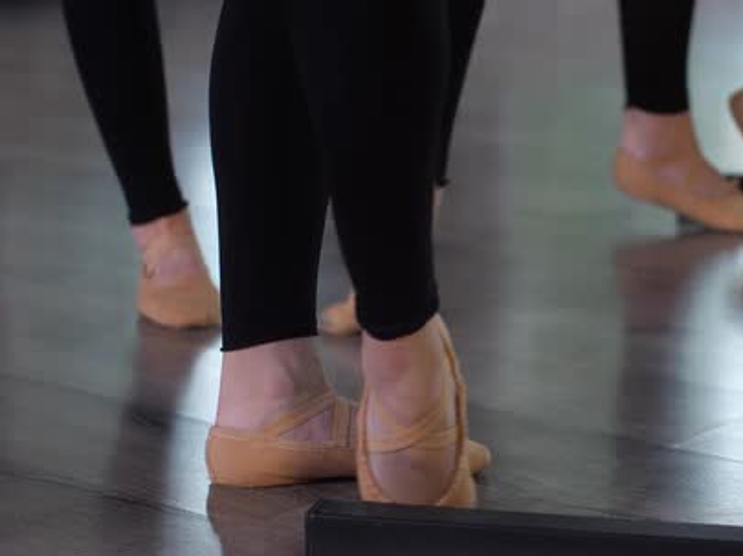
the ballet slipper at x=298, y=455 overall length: 0.7 ft
